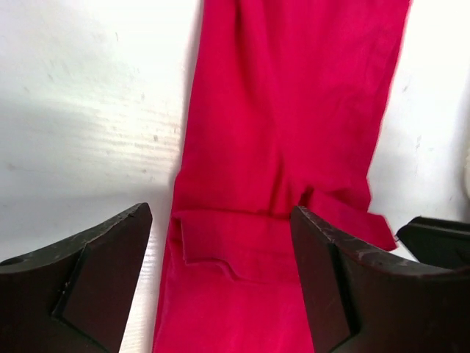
(1) Is the cloth near (292, 76) sitting left or right of the fingertips?
Solution: Right, as far as I can tell.
(2) Along the approach axis only, how far from the fingertips to the cloth near (292, 76)?
Solution: Close to 129 mm.
